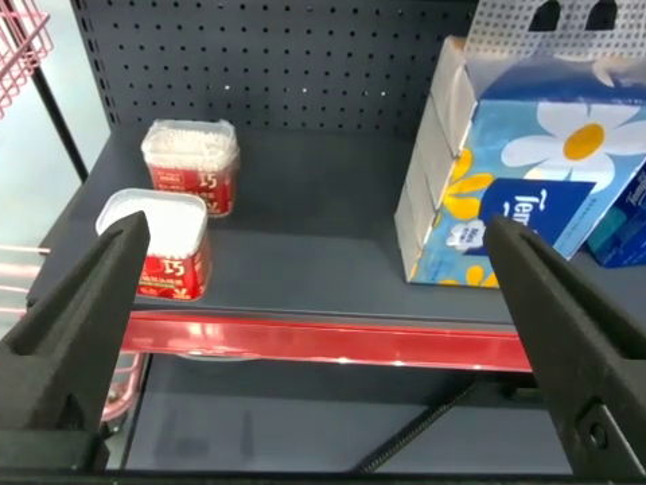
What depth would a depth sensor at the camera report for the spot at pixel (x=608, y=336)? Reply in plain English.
Relative to the camera, the spot at pixel (x=608, y=336) sits at a depth of 0.093 m.
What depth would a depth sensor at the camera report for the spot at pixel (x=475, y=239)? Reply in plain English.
From the lens, the spot at pixel (x=475, y=239) is about 0.387 m away.
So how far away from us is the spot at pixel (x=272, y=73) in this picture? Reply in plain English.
The depth of the spot at pixel (x=272, y=73) is 0.531 m.
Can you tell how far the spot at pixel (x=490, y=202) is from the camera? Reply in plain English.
The distance between the camera and the spot at pixel (x=490, y=202) comes out to 0.356 m.
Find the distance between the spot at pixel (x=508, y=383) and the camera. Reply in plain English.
The camera sees the spot at pixel (x=508, y=383) at a depth of 0.808 m.
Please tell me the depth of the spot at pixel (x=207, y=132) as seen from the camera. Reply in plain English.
The depth of the spot at pixel (x=207, y=132) is 0.439 m.
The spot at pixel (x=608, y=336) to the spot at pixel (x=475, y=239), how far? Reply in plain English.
Between the spot at pixel (x=608, y=336) and the spot at pixel (x=475, y=239), the distance is 0.304 m.
